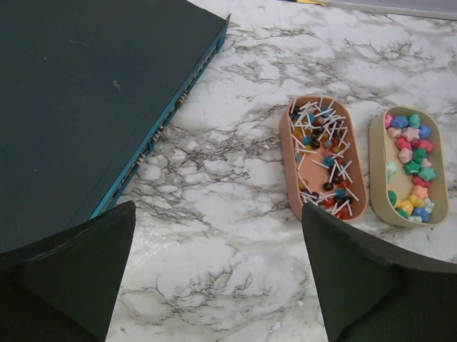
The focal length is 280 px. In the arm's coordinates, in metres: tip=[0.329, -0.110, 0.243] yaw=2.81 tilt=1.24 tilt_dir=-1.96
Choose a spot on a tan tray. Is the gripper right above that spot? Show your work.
Tan tray: at (383, 149)
Going straight down, the gripper lands at: (192, 250)
Error right in the image ≈ 0.272 m
Error up in the image ≈ 0.148 m
Image right, in the arm's axes = (cos(yaw), sin(yaw)) = (cos(2.81), sin(2.81)) = (-0.946, 0.326)
Image up, in the arm's axes = (-sin(yaw), cos(yaw)) = (-0.326, -0.946)
Move = error right × image right + error up × image up = 0.272 × (-0.946, 0.326) + 0.148 × (-0.326, -0.946) = (-0.306, -0.051) m
Target = tip + move = (0.329, -0.110) + (-0.306, -0.051) = (0.023, -0.161) m
Length of the move = √((-0.306)² + (-0.051)²) = 0.310 m
Lined up (within 0.02 m)? 0.310 ≥ 0.02, so no
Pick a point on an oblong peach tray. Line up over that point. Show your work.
Oblong peach tray: at (313, 172)
Going straight down, the gripper lands at: (192, 250)
Error right in the image ≈ 0.172 m
Error up in the image ≈ 0.115 m
Image right, in the arm's axes = (cos(yaw), sin(yaw)) = (cos(2.81), sin(2.81)) = (-0.946, 0.326)
Image up, in the arm's axes = (-sin(yaw), cos(yaw)) = (-0.326, -0.946)
Move = error right × image right + error up × image up = 0.172 × (-0.946, 0.326) + 0.115 × (-0.326, -0.946) = (-0.200, -0.053) m
Target = tip + move = (0.329, -0.110) + (-0.200, -0.053) = (0.129, -0.163) m
Length of the move = √((-0.200)² + (-0.053)²) = 0.207 m
Already lined up (within 0.02 m)? 0.207 ≥ 0.02, so no
